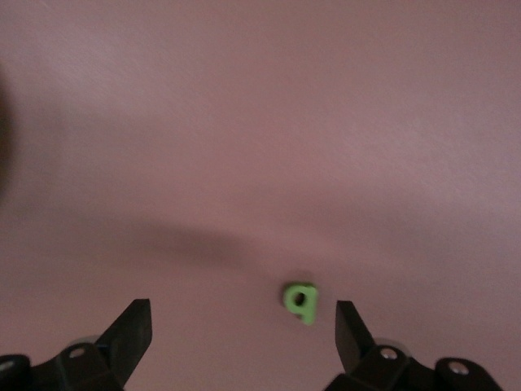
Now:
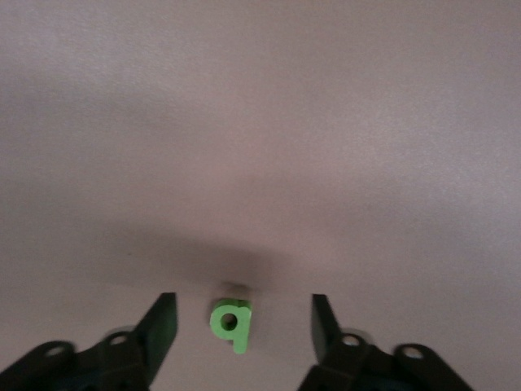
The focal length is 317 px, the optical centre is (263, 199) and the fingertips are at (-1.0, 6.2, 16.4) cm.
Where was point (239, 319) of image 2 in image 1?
[307, 297]
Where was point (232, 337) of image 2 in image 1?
[301, 311]
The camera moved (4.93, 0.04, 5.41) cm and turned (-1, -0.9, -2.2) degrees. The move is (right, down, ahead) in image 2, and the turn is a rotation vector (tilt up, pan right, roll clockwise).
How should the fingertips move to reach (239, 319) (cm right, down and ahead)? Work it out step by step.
In image 1: (307, 297)
Lens distortion: small
Corrected for the turn = (307, 297) rotated by (1, 0.9, 2.2) degrees = (308, 293)
Parallax in x = 308 - 239 = 69 px
Pixels from centre = 308 - 263 = 45 px
Depth = (focal length × move right - pixels from centre × move ahead) / parallax = (317 × 4.93 - 45 × 5.41) / 69 = (1562.81 - 243.45) / 69 = 1319.36 / 69 = 19.1 cm
Right of the camera = (x - centre x) × depth / focal length = (239 - 263) × 19.1 / 317 = -1.4 cm
Down from the camera = (y - centre y) × depth / focal length = (319 - 199) × 19.1 / 317 = 7.2 cm
From the fingertips = (right, down, depth) - fingertips = (-1.4, 7.2, 19.1) - (-1.0, 6.2, 16.4) = (-0.4, 1.0, 2.7) cm
Is that point where the fingertips would close? no
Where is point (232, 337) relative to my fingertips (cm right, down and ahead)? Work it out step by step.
In image 1: (301, 311)
Lens distortion: small
Corrected for the turn = (301, 311) rotated by (1, 0.9, 2.2) degrees = (302, 306)
Parallax in x = 302 - 232 = 70 px
Pixels from centre = 302 - 263 = 39 px
Depth = (focal length × move right - pixels from centre × move ahead) / parallax = (317 × 4.93 - 39 × 5.41) / 70 = (1562.81 - 210.99) / 70 = 1351.82 / 70 = 19.3 cm
Right of the camera = (x - centre x) × depth / focal length = (232 - 263) × 19.3 / 317 = -1.9 cm
Down from the camera = (y - centre y) × depth / focal length = (337 - 199) × 19.3 / 317 = 8.4 cm
From the fingertips = (right, down, depth) - fingertips = (-1.9, 8.4, 19.3) - (-1.0, 6.2, 16.4) = (-0.9, 2.2, 2.9) cm
Is that point where the fingertips would close? no
